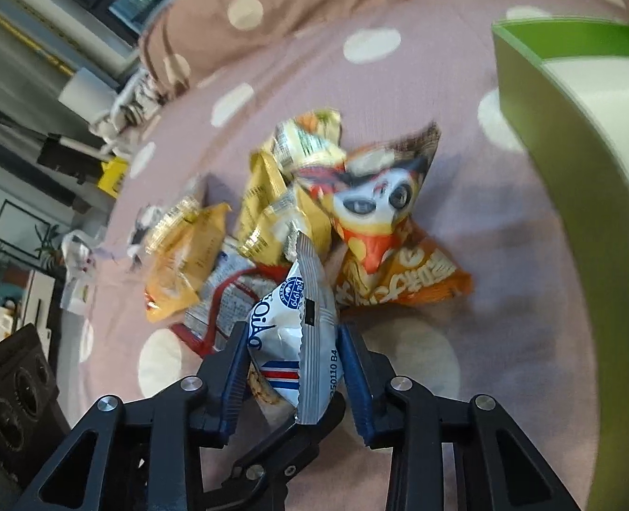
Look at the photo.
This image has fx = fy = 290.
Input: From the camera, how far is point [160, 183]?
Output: 33.9 centimeters from the camera.
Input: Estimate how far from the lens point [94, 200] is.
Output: 131.6 centimeters from the camera.
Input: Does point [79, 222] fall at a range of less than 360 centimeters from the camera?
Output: Yes
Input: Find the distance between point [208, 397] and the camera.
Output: Roughly 7.2 centimeters.
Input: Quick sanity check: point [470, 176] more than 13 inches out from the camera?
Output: No
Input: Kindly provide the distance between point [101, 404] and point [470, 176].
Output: 20.6 centimeters
